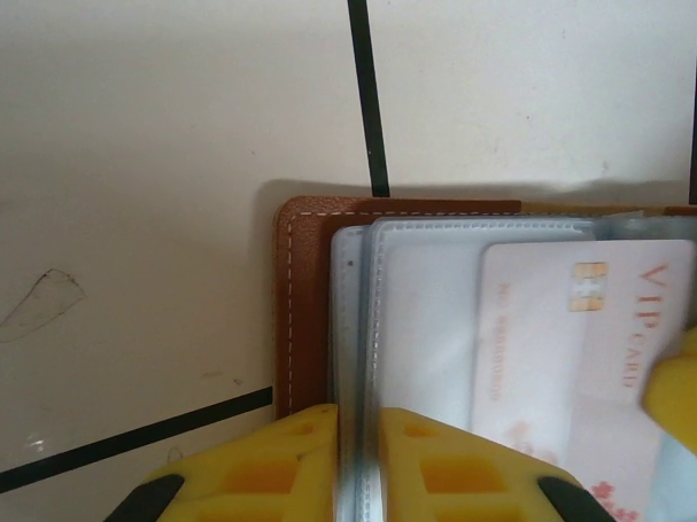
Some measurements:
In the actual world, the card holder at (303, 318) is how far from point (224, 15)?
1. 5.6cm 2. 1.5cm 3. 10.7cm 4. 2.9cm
1
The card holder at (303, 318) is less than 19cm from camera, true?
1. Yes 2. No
1
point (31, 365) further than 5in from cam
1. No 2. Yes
1
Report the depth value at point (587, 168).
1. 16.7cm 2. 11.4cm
2
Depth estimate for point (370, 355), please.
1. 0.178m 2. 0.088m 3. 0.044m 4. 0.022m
2
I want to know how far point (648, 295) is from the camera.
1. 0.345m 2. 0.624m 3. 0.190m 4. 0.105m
4
